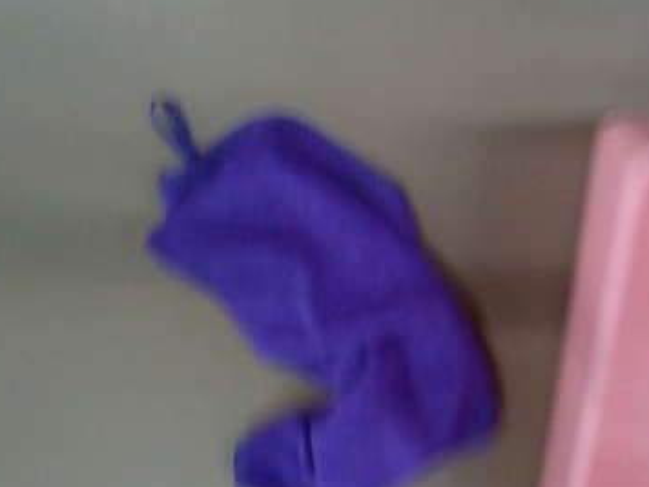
In this image, which is closer: the surface at 126,449 or the surface at 367,373? Reply in plain English.

I'd say the surface at 367,373.

what is distance of the surface at 361,455 to the camera
Use m. Reply in plain English.

About 0.383 m from the camera.

I want to know how far the surface at 575,214 is from the camera. Use m. Reply in plain English.

It's 0.340 m away.

how far away is the surface at 533,261 from the surface at 367,373
Use m. Reply in plain English.

approx 0.103 m

At what distance from the camera does the surface at 237,99 appear (m)? Reply in plain English.

0.346 m or so.

